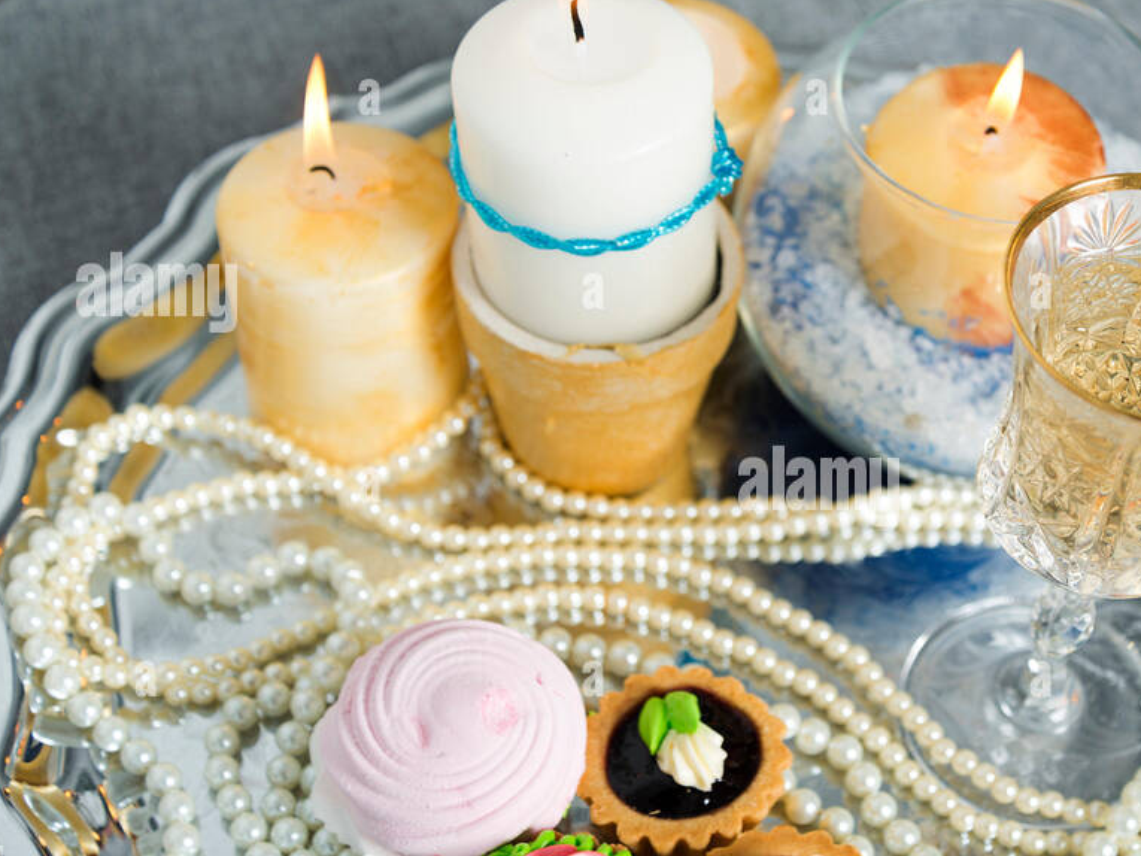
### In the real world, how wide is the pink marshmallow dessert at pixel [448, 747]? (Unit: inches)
Maybe 2.7 in.

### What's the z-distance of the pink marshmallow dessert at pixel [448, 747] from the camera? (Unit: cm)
It's 60.2 cm away.

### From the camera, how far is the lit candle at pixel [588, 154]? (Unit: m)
I'd say 0.604 m.

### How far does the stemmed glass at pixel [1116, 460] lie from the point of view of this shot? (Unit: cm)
About 57.7 cm.

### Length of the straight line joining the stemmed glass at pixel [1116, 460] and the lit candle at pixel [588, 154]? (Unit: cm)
Estimated: 14.6 cm.

